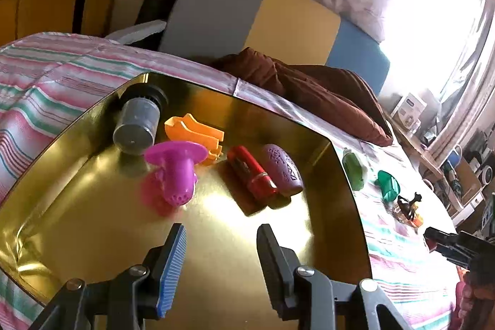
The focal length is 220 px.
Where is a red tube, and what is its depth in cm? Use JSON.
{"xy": [253, 176], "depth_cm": 22.3}
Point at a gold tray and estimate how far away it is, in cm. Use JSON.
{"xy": [327, 183], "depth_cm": 25.5}
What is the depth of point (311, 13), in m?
0.756
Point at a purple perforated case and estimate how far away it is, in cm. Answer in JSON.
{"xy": [283, 169], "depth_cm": 23.8}
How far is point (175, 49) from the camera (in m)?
0.895
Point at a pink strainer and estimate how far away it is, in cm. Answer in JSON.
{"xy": [178, 171], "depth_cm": 17.5}
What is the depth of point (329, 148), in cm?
27.5
